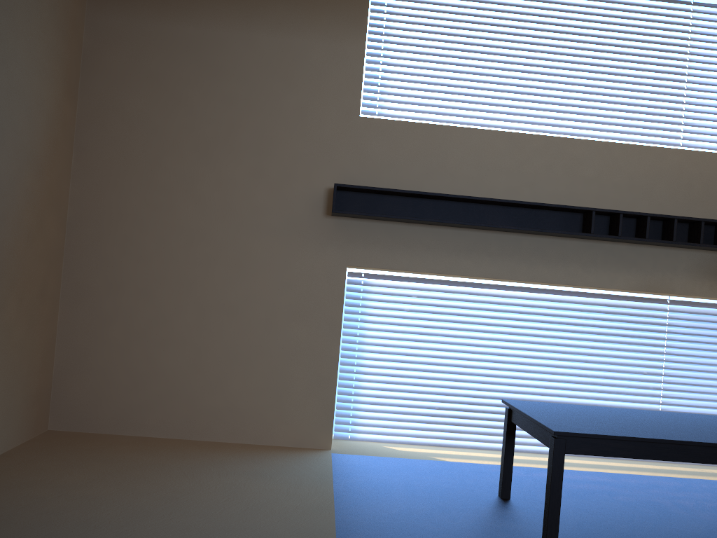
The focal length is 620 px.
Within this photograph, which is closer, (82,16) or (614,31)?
(82,16)

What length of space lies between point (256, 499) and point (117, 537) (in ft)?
2.74

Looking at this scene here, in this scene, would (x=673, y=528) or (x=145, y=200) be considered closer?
(x=673, y=528)

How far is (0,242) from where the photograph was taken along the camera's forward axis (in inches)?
145

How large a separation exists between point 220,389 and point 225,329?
1.47ft

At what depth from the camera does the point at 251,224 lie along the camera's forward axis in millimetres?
4667

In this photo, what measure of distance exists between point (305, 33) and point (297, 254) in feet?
5.50

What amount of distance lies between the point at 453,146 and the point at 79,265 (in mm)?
2944

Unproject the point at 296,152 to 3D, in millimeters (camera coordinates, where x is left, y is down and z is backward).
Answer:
(468, -1004, -4687)

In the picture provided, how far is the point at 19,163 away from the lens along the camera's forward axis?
3.82 m

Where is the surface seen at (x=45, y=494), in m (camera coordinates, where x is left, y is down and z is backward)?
(1.65, 1.10, -3.27)

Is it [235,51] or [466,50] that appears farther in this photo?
[466,50]

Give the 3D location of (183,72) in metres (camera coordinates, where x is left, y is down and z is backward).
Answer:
(1.31, -1.59, -4.64)

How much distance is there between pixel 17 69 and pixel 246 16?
1.70 meters

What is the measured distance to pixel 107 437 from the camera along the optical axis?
4502mm

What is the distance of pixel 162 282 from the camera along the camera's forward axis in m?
4.63

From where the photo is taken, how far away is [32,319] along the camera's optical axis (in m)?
4.17

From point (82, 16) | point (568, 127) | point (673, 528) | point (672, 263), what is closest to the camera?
point (673, 528)

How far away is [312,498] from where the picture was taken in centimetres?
357

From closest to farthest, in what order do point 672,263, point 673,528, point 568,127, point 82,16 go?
point 673,528
point 82,16
point 672,263
point 568,127

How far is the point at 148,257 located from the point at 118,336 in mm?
626

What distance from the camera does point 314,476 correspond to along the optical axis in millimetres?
4001

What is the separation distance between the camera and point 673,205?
191 inches
